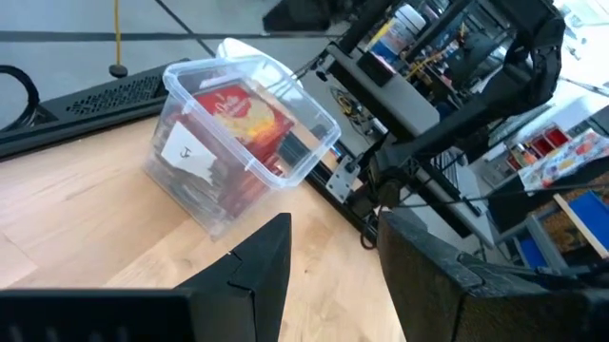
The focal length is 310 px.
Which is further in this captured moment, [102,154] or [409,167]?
[409,167]

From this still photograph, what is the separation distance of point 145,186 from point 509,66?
1.841 feet

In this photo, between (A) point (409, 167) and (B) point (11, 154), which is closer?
(B) point (11, 154)

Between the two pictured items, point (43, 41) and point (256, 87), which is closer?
point (256, 87)

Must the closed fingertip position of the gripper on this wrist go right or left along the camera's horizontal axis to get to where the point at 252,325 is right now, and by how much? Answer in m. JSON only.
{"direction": "left", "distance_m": 0.020}

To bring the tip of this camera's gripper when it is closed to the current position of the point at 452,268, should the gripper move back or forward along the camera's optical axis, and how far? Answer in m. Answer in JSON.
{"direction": "back", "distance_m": 0.046}

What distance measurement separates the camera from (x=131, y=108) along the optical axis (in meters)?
0.427

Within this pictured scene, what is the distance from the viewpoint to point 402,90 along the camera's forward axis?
3.646ft

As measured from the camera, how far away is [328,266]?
0.509 m

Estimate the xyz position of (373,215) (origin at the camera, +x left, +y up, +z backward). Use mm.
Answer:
(-140, -87, -648)

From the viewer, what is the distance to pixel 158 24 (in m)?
2.263

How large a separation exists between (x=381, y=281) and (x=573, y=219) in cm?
320.1

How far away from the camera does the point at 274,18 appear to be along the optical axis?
1.164 ft

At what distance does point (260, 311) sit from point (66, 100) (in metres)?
0.868

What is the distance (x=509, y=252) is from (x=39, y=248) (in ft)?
13.393

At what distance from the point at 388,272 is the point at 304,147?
472 millimetres

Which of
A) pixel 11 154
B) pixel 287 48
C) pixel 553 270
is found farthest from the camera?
pixel 287 48

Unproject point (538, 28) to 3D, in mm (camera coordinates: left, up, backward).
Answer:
(-308, 195, -405)

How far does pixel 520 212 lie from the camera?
3.440 meters

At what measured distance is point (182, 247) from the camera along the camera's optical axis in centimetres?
36.7

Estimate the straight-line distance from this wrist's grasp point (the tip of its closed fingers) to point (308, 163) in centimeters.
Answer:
27.3

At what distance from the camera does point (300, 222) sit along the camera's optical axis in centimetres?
53.2

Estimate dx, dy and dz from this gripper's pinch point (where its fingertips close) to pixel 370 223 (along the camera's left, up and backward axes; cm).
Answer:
(-12.1, -8.4, -52.7)

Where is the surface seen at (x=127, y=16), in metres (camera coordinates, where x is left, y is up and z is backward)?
(1.226, 1.079, -2.087)

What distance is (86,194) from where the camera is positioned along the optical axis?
334 millimetres

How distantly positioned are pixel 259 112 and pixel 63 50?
1702 mm

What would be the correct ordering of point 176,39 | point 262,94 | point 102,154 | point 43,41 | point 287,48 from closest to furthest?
point 102,154 < point 262,94 < point 43,41 < point 176,39 < point 287,48
